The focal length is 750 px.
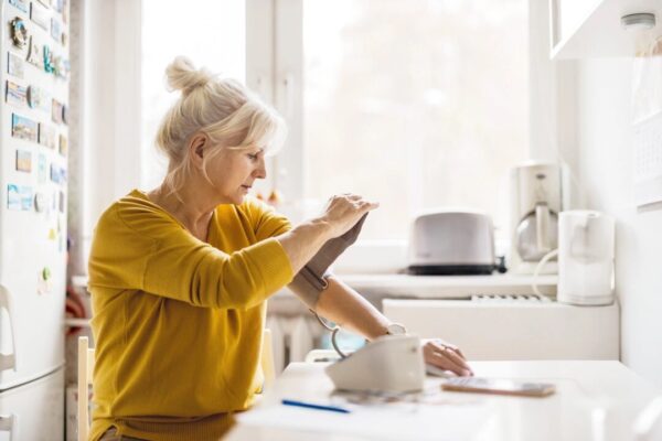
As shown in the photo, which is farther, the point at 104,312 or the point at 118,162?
the point at 118,162

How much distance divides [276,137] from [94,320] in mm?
484

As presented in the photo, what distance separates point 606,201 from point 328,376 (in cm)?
135

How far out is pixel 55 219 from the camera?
2211mm

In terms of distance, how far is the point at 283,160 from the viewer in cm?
257

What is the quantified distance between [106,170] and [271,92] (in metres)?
0.64

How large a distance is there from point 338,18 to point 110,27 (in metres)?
0.79

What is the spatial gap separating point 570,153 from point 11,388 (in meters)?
1.83

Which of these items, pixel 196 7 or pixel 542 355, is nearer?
pixel 542 355

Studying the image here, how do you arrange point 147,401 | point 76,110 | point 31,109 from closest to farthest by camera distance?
point 147,401
point 31,109
point 76,110

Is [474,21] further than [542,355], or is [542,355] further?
[474,21]

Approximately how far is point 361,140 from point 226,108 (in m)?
1.25

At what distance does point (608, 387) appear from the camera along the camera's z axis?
45.0 inches

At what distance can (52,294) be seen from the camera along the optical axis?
7.29ft

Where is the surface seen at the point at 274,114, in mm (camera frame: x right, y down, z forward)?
(-108, -203, 1435)

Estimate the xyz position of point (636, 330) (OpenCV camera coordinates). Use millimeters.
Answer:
(765, 275, 1889)

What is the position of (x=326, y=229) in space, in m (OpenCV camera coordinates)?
(-0.01, 0.02, 1.30)

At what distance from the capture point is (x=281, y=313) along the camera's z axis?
2.44m

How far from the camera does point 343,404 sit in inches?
39.0

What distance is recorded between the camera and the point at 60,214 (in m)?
2.25

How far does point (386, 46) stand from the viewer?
2600mm

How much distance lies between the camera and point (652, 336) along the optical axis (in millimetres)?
1754

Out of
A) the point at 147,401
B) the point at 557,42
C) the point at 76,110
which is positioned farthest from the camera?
the point at 76,110
